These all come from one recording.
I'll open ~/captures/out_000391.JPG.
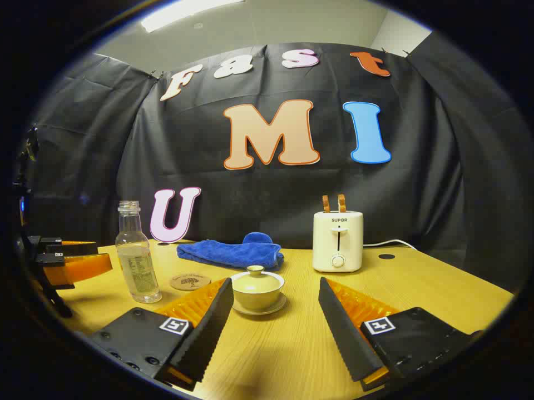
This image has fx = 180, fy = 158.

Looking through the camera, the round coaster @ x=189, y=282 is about 33 centimetres away.
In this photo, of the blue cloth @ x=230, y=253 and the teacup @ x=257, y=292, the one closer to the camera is the teacup.
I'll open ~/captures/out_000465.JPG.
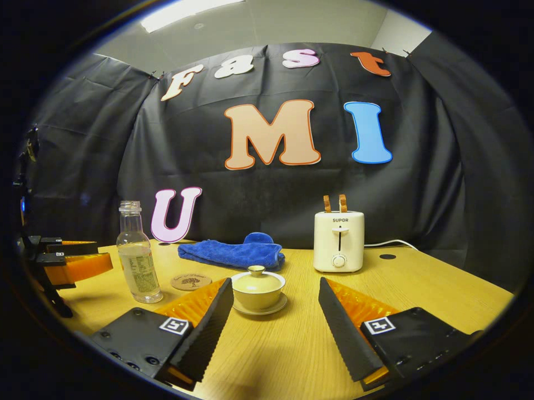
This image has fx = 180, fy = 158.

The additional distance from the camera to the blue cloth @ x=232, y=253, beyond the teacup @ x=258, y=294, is 31 centimetres.
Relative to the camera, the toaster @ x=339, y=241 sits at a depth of 38 centimetres.
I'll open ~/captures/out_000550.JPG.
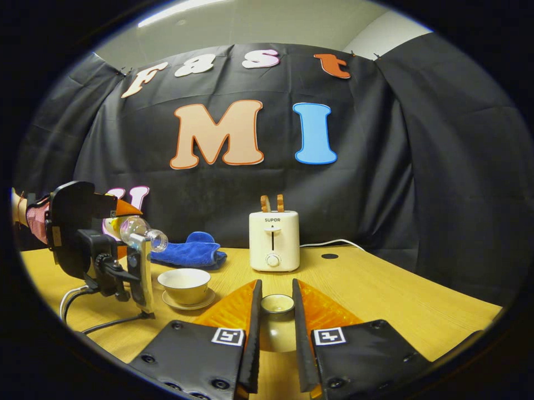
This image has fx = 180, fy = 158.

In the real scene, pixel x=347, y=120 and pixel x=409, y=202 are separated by 46 centimetres, point to point.
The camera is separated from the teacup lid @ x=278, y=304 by 11 centimetres.
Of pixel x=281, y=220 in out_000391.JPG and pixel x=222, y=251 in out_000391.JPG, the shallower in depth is pixel x=222, y=251 in out_000391.JPG.
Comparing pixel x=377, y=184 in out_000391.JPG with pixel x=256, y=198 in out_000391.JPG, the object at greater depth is pixel x=256, y=198 in out_000391.JPG.
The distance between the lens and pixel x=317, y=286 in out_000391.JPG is 32 centimetres.
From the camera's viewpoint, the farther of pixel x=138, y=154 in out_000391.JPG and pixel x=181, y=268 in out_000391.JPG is pixel x=138, y=154 in out_000391.JPG.
